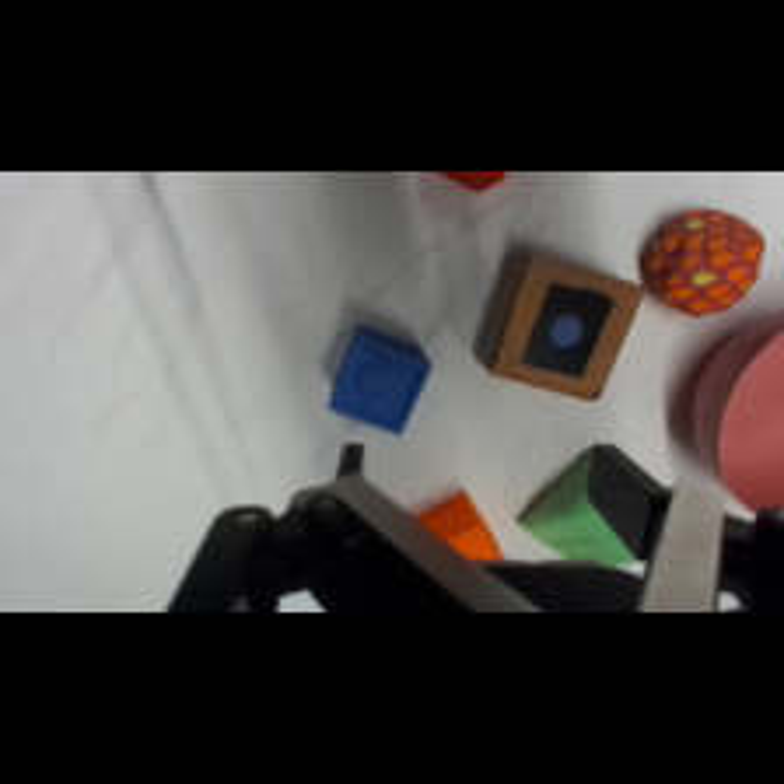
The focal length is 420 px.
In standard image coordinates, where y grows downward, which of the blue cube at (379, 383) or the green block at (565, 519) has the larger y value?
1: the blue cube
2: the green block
2
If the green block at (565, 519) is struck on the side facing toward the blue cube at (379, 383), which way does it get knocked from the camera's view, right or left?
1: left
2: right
2
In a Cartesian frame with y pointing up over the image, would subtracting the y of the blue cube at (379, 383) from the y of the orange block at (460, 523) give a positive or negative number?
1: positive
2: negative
2
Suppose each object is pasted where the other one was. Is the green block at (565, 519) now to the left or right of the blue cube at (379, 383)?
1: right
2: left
2
